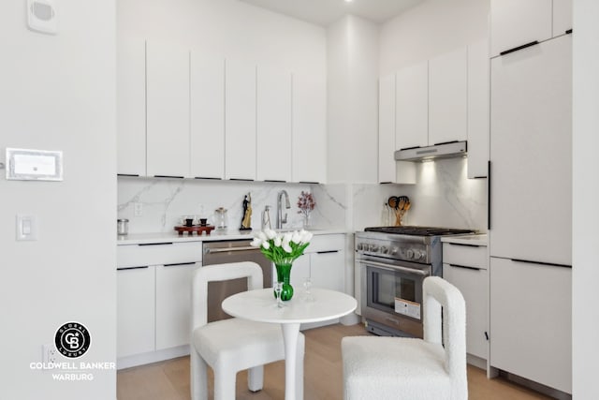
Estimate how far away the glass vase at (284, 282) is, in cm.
201.4
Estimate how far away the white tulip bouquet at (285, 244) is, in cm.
198.2
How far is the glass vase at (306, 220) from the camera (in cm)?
439.5
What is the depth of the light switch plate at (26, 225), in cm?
182.3
